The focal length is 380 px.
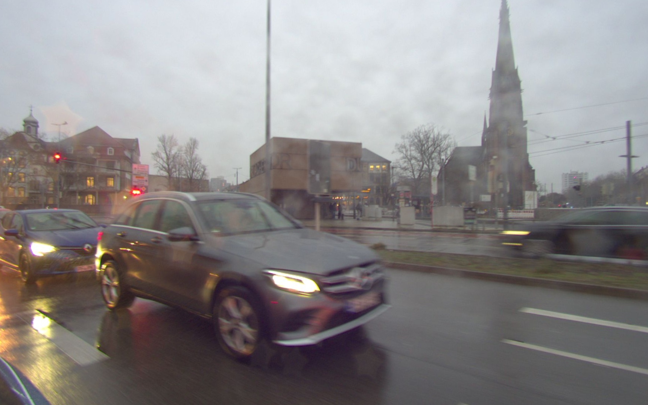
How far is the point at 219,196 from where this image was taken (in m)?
4.89

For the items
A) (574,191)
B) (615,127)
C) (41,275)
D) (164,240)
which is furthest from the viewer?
(574,191)

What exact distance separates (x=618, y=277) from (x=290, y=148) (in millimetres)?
29945

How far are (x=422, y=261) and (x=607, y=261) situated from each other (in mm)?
4002

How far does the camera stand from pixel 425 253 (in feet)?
36.2

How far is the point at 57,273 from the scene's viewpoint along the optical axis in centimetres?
710

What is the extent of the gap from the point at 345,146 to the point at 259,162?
972 centimetres

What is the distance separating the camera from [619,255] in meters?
9.27

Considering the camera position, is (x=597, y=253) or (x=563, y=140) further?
(x=563, y=140)

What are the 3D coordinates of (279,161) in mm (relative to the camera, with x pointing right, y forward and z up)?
(-4125, 34522, 3657)

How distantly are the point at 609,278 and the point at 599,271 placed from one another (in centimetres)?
70

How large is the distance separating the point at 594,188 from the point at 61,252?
105ft

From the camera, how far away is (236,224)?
5.45 metres

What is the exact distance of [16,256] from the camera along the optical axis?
759cm

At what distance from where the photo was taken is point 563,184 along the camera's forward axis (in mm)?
28422

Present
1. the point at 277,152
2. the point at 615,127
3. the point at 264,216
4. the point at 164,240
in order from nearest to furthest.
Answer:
the point at 164,240 → the point at 264,216 → the point at 615,127 → the point at 277,152

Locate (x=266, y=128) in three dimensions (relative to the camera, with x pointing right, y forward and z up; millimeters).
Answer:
(-1999, 13010, 2515)

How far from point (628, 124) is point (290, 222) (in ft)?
100

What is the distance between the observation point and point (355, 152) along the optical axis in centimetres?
3730

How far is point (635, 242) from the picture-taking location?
913 centimetres

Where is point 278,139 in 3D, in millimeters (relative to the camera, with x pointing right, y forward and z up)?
(-4189, 34527, 5647)

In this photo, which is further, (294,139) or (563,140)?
(294,139)

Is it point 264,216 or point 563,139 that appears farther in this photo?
point 563,139
